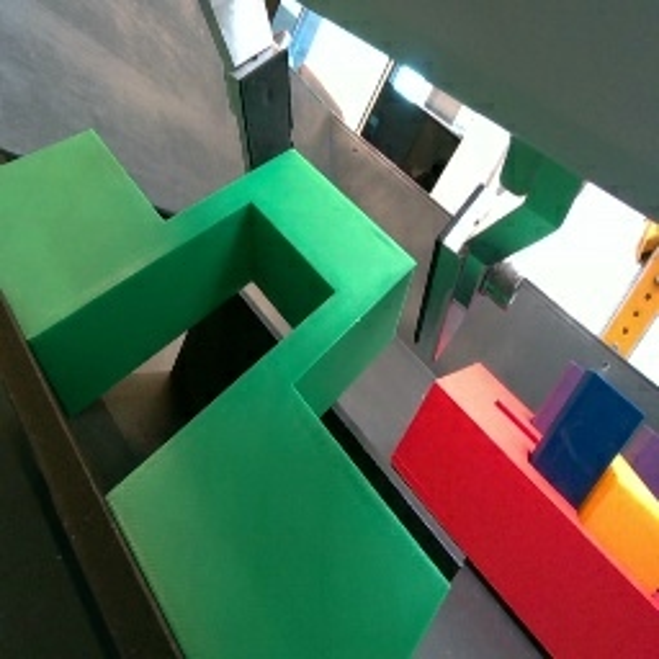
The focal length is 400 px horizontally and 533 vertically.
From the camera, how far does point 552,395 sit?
1.186ft

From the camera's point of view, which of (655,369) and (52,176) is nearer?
(52,176)

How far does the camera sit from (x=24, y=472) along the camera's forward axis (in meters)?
0.113

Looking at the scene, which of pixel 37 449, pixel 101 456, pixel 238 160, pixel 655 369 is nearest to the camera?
pixel 37 449

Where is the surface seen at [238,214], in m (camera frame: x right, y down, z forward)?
(-0.029, -0.029, 0.137)

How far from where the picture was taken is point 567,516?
211mm

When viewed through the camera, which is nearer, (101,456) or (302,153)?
(101,456)

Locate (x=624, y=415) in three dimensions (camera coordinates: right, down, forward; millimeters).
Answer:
(172, 37, 227)

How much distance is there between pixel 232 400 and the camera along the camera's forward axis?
0.101 metres

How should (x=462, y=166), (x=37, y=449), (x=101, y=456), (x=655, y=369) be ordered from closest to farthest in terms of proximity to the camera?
(x=37, y=449), (x=101, y=456), (x=462, y=166), (x=655, y=369)

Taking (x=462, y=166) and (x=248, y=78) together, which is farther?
(x=462, y=166)

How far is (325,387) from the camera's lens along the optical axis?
12.2 centimetres

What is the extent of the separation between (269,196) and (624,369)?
0.494m

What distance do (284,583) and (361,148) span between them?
0.589 m

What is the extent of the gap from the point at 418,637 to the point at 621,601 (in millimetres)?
186

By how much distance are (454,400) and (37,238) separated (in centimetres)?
21.0

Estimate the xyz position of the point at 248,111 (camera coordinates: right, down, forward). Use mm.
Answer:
(-26, -58, 142)

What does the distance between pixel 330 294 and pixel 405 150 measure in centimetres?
261.4

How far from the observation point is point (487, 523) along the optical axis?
228 millimetres

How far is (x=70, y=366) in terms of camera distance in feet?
0.372

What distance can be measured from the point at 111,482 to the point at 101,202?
0.066 m

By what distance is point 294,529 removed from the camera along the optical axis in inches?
3.39

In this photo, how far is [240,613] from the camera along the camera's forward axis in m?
0.077
